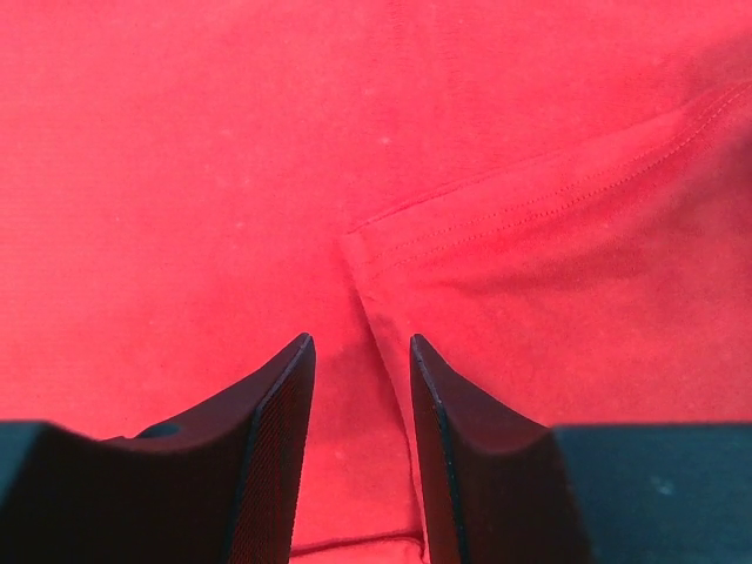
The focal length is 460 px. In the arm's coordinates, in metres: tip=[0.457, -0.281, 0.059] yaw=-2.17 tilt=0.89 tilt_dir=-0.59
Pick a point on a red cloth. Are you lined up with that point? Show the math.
Red cloth: at (510, 181)
Where the gripper would land if lowered straight down: (364, 335)
Gap right in the image ≈ 0.058 m
Gap up in the image ≈ 0.060 m
Image right, in the arm's axes = (cos(yaw), sin(yaw)) = (cos(-2.17), sin(-2.17)) = (-0.564, -0.826)
Image up, in the arm's axes = (-sin(yaw), cos(yaw)) = (0.826, -0.564)
Move = gap right × image right + gap up × image up = 0.058 × (-0.564, -0.826) + 0.060 × (0.826, -0.564) = (0.017, -0.082) m
Goal = tip + move = (0.457, -0.281) + (0.017, -0.082) = (0.474, -0.363) m
Length of the move = √(0.017² + (-0.082)²) = 0.084 m
Lined up (within 0.02 m)? 0.084 ≥ 0.02, so no
